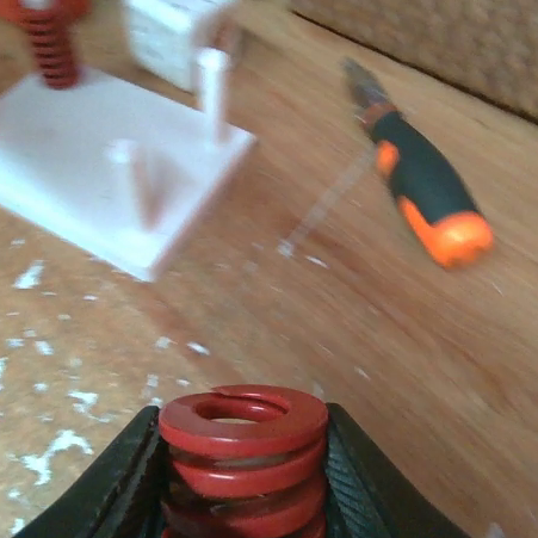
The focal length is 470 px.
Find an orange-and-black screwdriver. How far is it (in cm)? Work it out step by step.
Location: (437, 204)
Opposite edges: (384, 176), (432, 145)
Apparent size = sqrt((432 - 384)^2 + (176 - 145)^2) = 57 px
Actual size: about 3.2 cm
Depth = focal length * actual size / apparent size = 470 * 3.2 / 57 = 26.4 cm
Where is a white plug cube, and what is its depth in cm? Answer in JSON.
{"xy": [174, 19], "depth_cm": 29.4}
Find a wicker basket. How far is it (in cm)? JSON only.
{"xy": [535, 48], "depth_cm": 30.1}
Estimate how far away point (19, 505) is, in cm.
19.2
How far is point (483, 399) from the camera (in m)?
0.229
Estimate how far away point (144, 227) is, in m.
0.251
